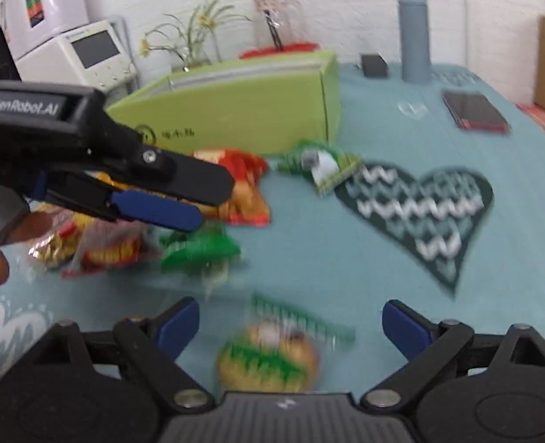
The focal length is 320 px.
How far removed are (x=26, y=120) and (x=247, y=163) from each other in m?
0.238

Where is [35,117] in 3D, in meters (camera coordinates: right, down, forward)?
(-0.068, -0.030, 0.072)

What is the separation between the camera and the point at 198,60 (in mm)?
732

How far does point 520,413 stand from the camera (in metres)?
0.040

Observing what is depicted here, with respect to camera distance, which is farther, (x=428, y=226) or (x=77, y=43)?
(x=77, y=43)

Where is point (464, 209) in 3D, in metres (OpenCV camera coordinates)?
(0.154, -0.010, 0.232)

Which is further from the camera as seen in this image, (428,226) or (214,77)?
(214,77)

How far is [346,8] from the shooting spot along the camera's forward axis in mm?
666

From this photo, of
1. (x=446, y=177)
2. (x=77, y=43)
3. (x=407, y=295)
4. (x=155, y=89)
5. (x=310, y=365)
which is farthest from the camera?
(x=77, y=43)

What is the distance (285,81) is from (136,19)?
807 mm

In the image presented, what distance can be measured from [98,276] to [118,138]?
0.193m

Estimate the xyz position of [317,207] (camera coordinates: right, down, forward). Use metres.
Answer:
(0.037, -0.012, 0.269)

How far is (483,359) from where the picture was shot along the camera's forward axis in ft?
0.245

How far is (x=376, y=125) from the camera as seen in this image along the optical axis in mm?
387

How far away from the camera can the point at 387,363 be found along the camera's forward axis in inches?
5.95

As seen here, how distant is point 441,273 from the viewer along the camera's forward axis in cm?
18.9

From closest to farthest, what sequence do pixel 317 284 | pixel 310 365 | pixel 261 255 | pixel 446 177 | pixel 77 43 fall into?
pixel 310 365 → pixel 317 284 → pixel 261 255 → pixel 446 177 → pixel 77 43

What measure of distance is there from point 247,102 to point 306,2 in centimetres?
56.4

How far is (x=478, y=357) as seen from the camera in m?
0.075

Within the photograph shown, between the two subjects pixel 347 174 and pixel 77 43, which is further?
pixel 77 43

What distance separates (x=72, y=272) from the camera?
25.5 centimetres

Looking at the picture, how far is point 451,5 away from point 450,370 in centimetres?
85.6

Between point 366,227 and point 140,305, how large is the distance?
17.5cm
